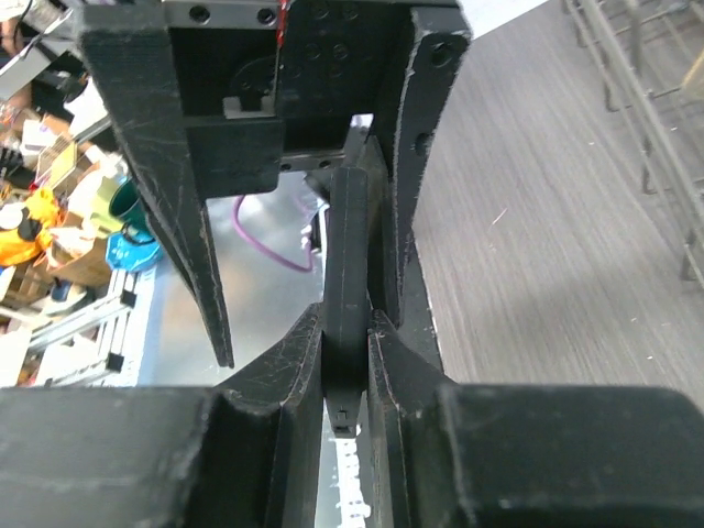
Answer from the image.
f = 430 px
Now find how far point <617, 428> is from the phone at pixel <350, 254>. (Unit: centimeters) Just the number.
9.8
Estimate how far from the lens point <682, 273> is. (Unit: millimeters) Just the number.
369
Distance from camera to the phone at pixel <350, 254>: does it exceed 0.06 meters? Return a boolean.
true
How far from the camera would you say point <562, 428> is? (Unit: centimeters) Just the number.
3.2
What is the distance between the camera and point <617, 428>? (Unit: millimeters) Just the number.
32
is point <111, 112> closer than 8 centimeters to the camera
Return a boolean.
false
